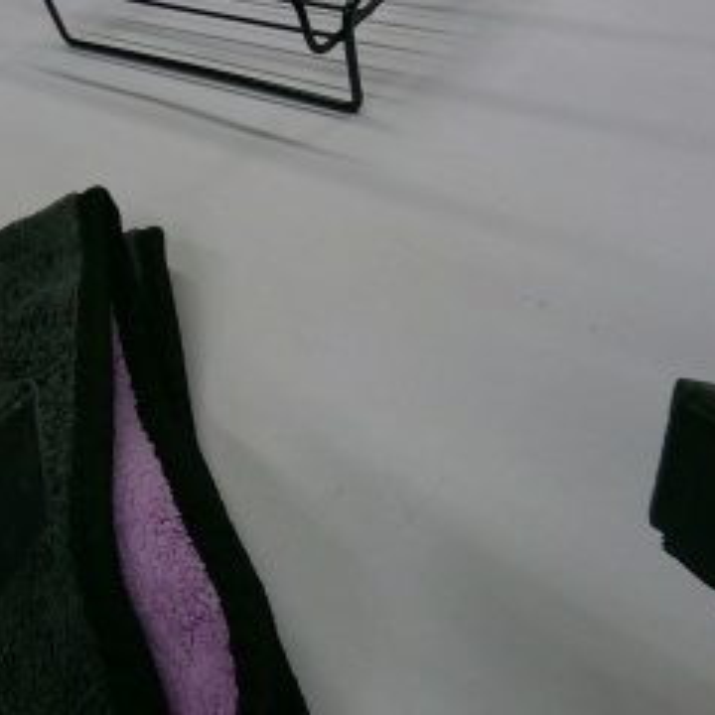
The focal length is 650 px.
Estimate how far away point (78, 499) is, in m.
0.142
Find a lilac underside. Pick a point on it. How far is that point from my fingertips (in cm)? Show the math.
Where the fingertips would meet: pixel (338, 406), depth: about 11.2 cm
Lilac underside: pixel (171, 591), depth: about 13.4 cm
Forward = object depth - fingertip depth = 13.4 - 11.2 = 2.2 cm
Right of the fingertips: about -3.3 cm
Down from the fingertips: about 4.0 cm
Distance = sqrt(forward^2 + right^2 + down^2) = sqrt(2.2^2 + (-3.3)^2 + 4.0^2) = 5.6 cm
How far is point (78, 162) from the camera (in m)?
0.279
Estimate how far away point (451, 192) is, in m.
0.220
